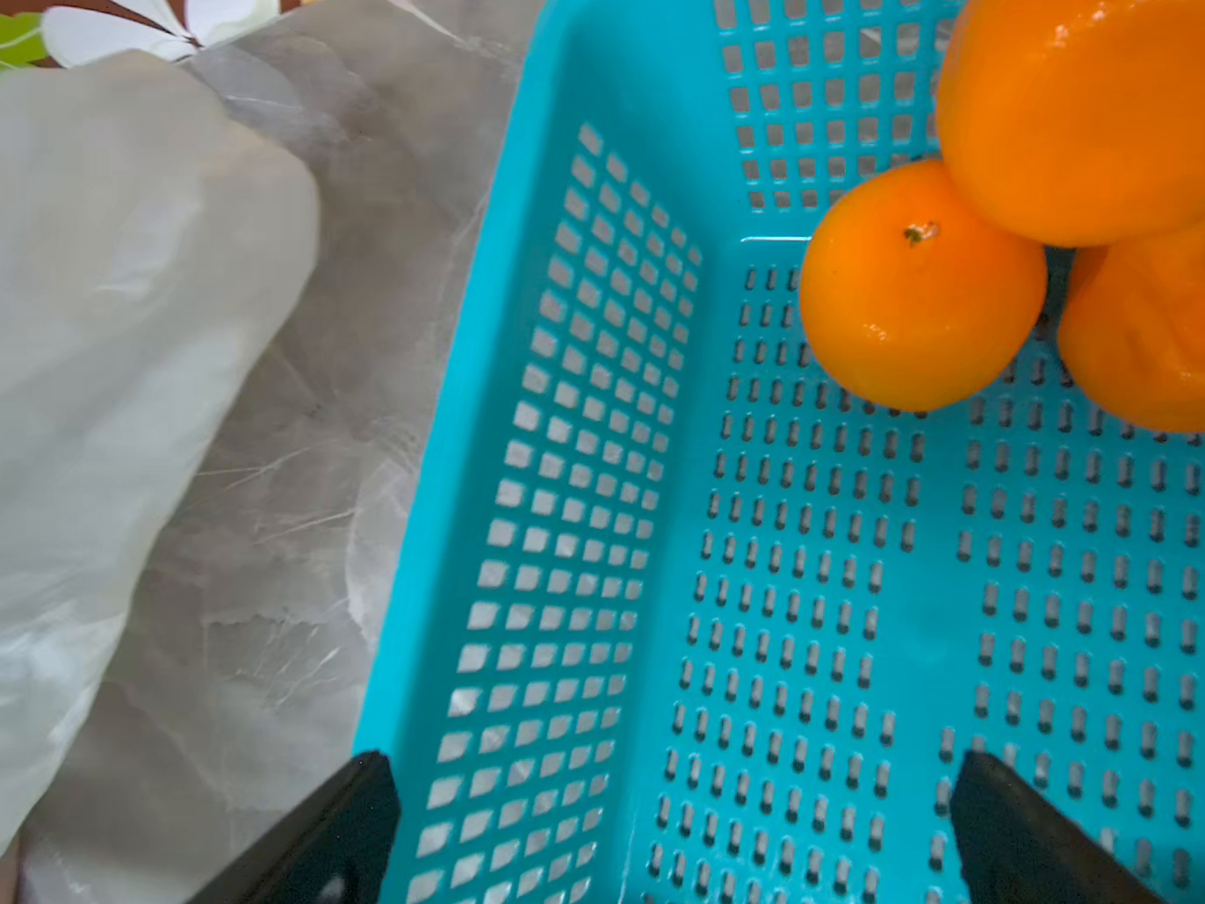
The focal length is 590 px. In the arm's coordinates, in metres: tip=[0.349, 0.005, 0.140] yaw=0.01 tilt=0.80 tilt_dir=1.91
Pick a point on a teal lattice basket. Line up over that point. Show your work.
Teal lattice basket: at (740, 590)
Where the gripper would land: (787, 704)
Offset right in the image ≈ -0.016 m
Offset up in the image ≈ 0.037 m
Image right, in the arm's axes = (cos(yaw), sin(yaw)) = (cos(0.01), sin(0.01)) = (1.000, 0.010)
Image up, in the arm's axes = (-sin(yaw), cos(yaw)) = (-0.010, 1.000)
Move = offset right · image right + offset up · image up = -0.016 · (1.000, 0.010) + 0.037 · (-0.010, 1.000) = (-0.016, 0.037) m
New position = tip + move = (0.349, 0.005) + (-0.016, 0.037) = (0.333, 0.042) m
Distance to move = √((-0.016)² + 0.037²) = 0.040 m
Already lined up (within 0.02 m)? 0.040 ≥ 0.02, so no
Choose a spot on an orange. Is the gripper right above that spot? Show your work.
Orange: at (1144, 48)
Where the gripper would land: (787, 704)
Offset right in the image ≈ 0.091 m
Offset up in the image ≈ 0.125 m
Image right, in the arm's axes = (cos(yaw), sin(yaw)) = (cos(0.01), sin(0.01)) = (1.000, 0.010)
Image up, in the arm's axes = (-sin(yaw), cos(yaw)) = (-0.010, 1.000)
Move = offset right · image right + offset up · image up = 0.091 · (1.000, 0.010) + 0.125 · (-0.010, 1.000) = (0.090, 0.126) m
New position = tip + move = (0.349, 0.005) + (0.090, 0.126) = (0.439, 0.131) m
Distance to move = √(0.090² + 0.126²) = 0.155 m
Lined up (within 0.02 m)? 0.155 ≥ 0.02, so no
